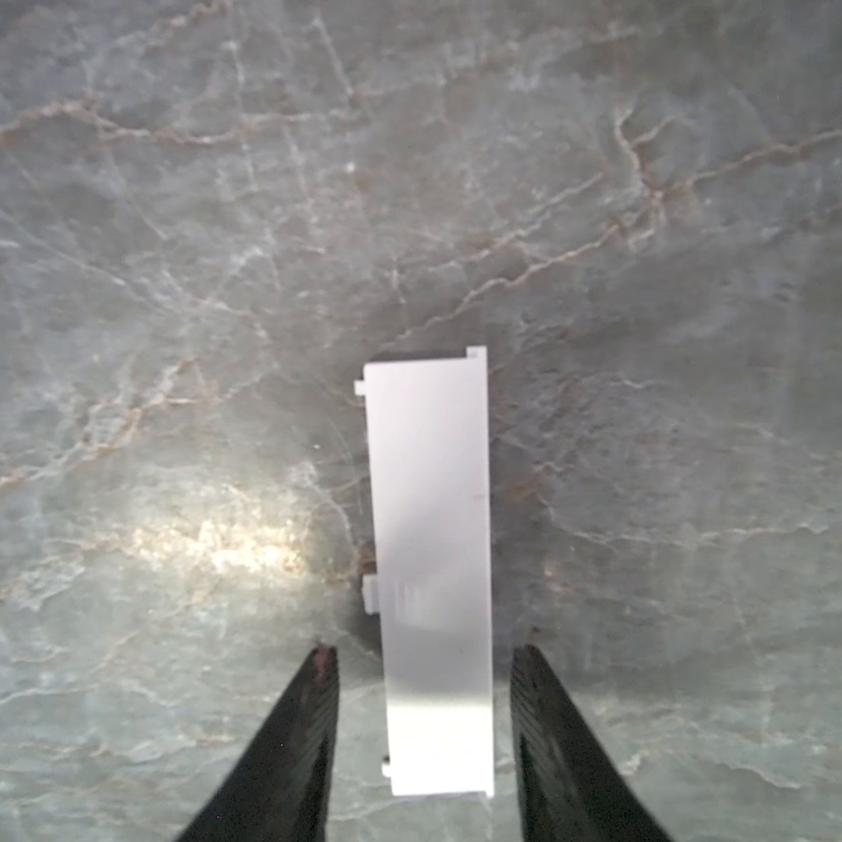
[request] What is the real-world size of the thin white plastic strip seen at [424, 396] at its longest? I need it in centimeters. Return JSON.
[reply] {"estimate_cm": 9.6}
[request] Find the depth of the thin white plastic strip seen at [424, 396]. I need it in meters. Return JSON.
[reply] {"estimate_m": 0.093}
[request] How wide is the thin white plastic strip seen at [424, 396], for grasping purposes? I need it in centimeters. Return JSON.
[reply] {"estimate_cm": 2.4}
